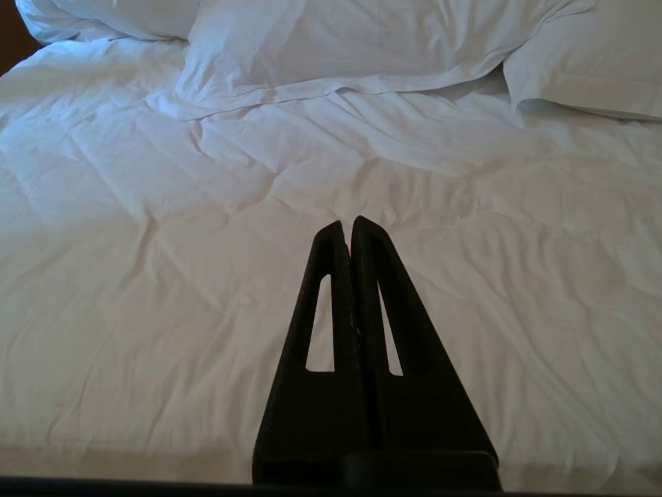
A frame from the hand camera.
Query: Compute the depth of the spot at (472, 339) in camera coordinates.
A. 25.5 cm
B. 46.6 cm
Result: B. 46.6 cm
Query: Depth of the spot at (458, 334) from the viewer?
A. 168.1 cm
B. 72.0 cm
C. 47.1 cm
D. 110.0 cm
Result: C. 47.1 cm
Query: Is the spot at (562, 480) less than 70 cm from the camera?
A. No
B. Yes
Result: B. Yes
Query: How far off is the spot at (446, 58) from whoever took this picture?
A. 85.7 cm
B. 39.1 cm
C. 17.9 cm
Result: A. 85.7 cm
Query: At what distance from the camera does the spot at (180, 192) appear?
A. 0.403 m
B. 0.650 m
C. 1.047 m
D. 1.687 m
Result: B. 0.650 m
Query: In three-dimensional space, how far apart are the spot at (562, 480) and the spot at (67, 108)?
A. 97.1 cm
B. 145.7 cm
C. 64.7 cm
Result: A. 97.1 cm
